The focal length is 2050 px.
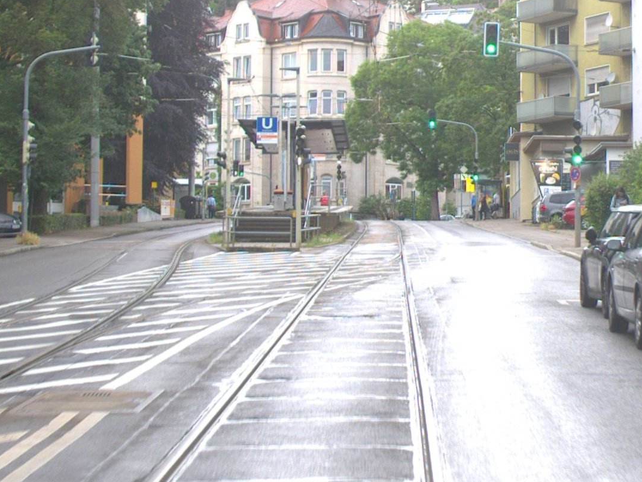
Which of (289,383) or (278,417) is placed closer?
(278,417)

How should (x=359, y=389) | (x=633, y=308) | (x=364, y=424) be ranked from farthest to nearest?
(x=633, y=308), (x=359, y=389), (x=364, y=424)

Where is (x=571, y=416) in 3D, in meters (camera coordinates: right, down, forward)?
(1.75, 1.21, 14.24)

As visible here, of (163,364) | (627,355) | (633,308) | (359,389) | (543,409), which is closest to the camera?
(543,409)

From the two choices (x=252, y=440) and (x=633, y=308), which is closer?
(x=252, y=440)

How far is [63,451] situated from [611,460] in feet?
10.8

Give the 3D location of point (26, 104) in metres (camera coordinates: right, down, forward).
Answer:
(-10.48, -4.81, 73.25)

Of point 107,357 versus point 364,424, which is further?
point 107,357

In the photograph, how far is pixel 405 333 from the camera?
2210cm

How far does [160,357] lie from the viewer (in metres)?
19.2

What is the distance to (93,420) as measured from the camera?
14.0 meters

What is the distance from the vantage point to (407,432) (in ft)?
43.3

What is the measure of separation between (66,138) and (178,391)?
5738 centimetres

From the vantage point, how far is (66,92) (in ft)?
242

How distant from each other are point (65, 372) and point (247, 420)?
4006 mm

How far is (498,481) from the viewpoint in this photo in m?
11.3

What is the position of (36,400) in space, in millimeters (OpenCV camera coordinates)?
(-2083, 1165, 15171)

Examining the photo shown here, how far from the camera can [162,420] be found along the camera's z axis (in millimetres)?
14001

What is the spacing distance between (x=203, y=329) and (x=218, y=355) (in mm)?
3644

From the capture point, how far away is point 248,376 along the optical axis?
17321 millimetres

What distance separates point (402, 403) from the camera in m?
15.0

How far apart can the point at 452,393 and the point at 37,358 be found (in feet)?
16.1

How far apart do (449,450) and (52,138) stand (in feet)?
199
